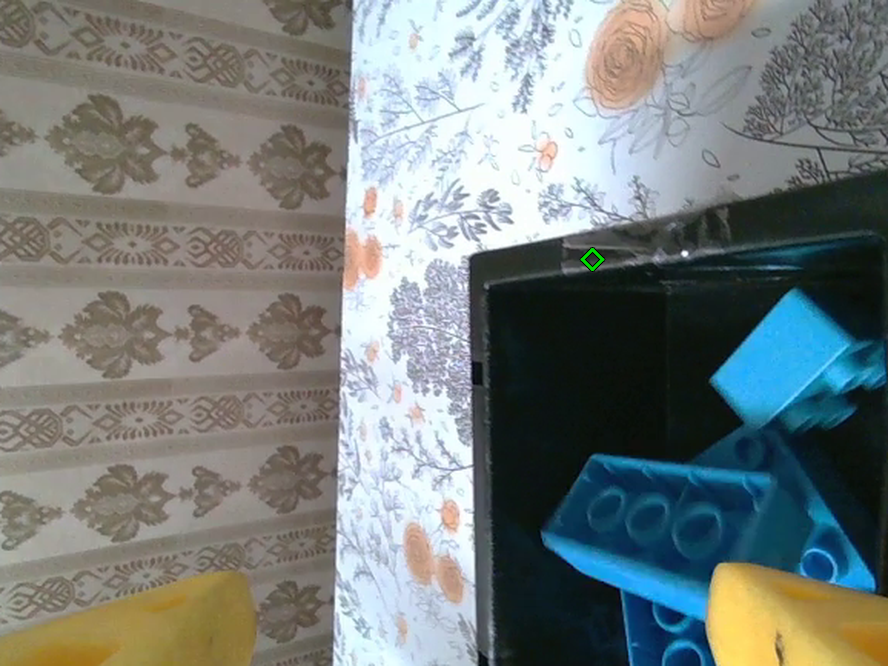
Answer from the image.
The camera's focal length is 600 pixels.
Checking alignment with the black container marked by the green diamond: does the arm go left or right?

right

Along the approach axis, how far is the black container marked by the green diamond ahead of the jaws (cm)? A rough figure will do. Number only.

6

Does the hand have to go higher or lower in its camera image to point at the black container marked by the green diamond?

up

